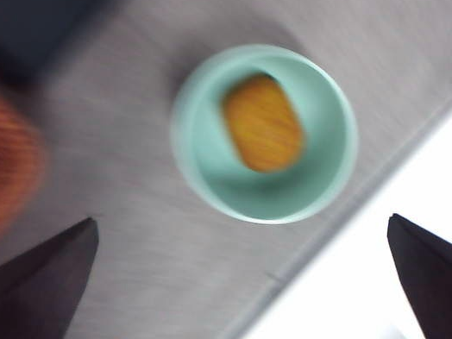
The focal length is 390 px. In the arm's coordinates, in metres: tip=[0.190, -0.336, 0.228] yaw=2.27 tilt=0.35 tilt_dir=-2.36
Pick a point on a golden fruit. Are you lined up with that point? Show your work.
Golden fruit: pixel (263, 123)
Where the gripper would land: (253, 169)
Offset right in the picture ≈ 0.008 m
Offset up in the picture ≈ 0.034 m
Picture right, in the arm's axes = (cos(yaw), sin(yaw)) = (cos(2.27), sin(2.27)) = (-0.644, 0.765)
Picture up, in the arm's axes = (-sin(yaw), cos(yaw)) = (-0.765, -0.644)
Move = offset right × picture right + offset up × picture up = 0.008 × (-0.644, 0.765) + 0.034 × (-0.765, -0.644) = (-0.031, -0.016) m
Goal = tip + move = (0.190, -0.336) + (-0.031, -0.016) = (0.159, -0.352) m
Distance to move = √((-0.031)² + (-0.016)²) = 0.035 m
Lined up (within 0.02 m)? 0.035 ≥ 0.02, so no
